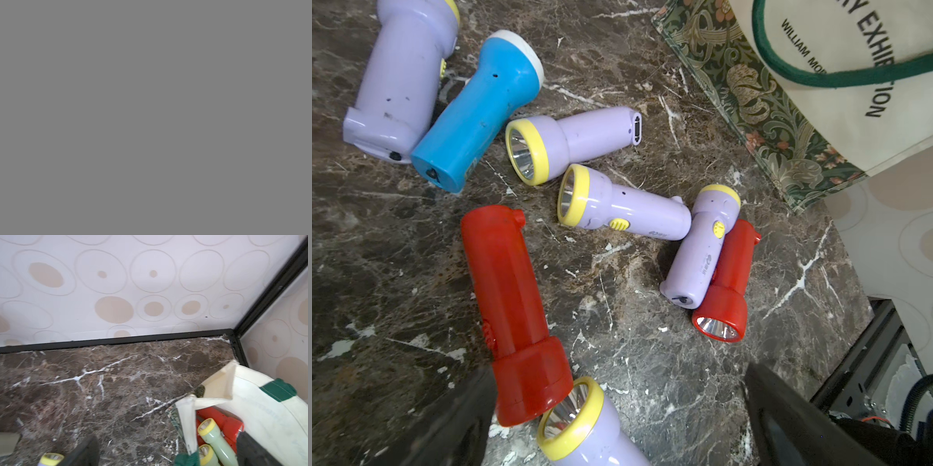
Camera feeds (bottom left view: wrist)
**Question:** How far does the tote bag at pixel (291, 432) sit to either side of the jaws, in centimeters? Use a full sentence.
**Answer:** Taken left-right from the claw, the tote bag at pixel (291, 432) is located 21.2 cm right.

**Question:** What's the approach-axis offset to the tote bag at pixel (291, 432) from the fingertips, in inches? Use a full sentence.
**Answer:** For the fingertips to be even with the tote bag at pixel (291, 432), the arm must advance 4.6 in.

